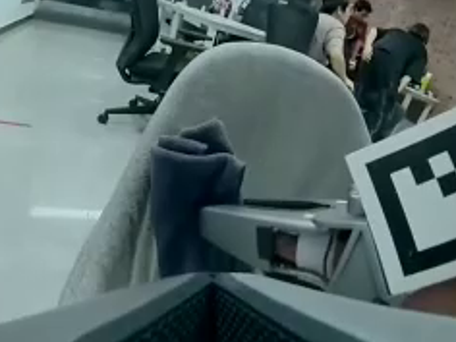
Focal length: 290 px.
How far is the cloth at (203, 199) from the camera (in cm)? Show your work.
True size ≈ 6.6 cm
Endpoints: (151, 199), (240, 199)
Size in the image = 240 − 151 = 89 px
Distance from the camera = focal length × true size / size in the image = 290 × 6.6 / 89 = 21.5 cm
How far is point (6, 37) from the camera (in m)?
2.760
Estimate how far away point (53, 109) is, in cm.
168.4
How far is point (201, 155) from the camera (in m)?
0.207
